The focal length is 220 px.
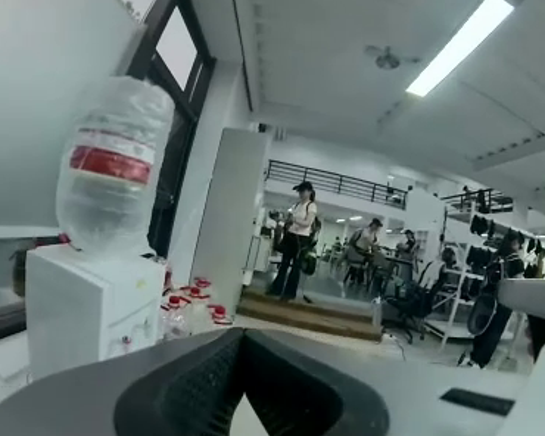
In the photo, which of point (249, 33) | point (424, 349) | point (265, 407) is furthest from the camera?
point (424, 349)

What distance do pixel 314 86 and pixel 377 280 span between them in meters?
3.09

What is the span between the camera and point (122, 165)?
43.6 cm

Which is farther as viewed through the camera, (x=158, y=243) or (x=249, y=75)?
(x=249, y=75)

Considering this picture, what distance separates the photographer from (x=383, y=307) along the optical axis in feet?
9.80

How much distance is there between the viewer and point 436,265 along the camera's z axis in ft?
9.05

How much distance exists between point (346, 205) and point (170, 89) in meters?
3.17

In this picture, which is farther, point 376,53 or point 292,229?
point 292,229

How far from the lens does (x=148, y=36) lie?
93.5 cm

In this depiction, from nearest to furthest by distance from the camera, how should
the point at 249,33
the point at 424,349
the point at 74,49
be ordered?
1. the point at 74,49
2. the point at 249,33
3. the point at 424,349

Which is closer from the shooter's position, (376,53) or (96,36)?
(96,36)

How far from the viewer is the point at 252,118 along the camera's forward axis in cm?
318.4

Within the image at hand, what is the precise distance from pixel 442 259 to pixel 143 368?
12.446ft

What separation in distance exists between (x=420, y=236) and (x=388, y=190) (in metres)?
0.93

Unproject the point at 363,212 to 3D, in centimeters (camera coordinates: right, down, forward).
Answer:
(153.9, -8.9, 369.5)

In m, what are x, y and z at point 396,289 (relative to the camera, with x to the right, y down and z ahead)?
(1.839, 1.029, 3.013)

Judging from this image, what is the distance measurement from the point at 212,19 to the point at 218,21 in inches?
1.99

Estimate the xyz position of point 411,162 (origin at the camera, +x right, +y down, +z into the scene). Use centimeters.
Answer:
(217.0, -85.1, 318.3)

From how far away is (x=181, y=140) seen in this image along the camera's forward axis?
181.9 cm

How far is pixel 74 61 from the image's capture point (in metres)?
0.60

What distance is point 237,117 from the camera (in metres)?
2.35

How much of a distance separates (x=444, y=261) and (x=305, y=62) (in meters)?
3.13

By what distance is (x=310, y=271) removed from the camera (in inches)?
110.99
